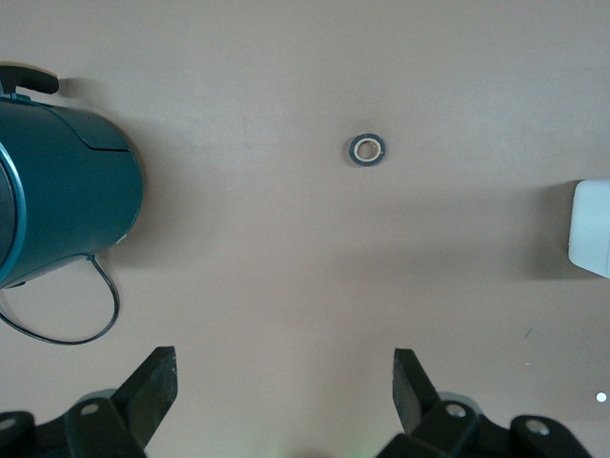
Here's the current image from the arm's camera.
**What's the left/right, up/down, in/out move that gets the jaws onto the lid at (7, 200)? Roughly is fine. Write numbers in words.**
left twenty-eight centimetres, then up eight centimetres, then forward nineteen centimetres

